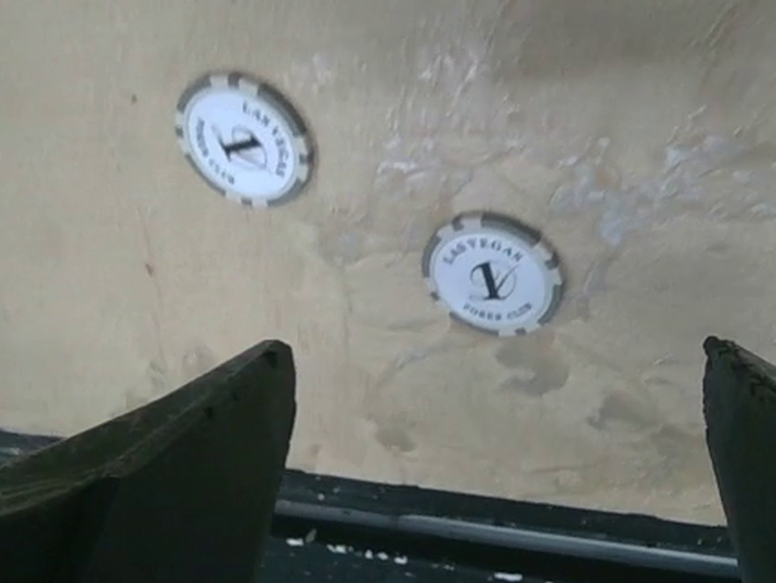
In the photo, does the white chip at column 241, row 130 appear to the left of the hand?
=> yes
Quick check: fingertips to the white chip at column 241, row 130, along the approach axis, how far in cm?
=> 8.1
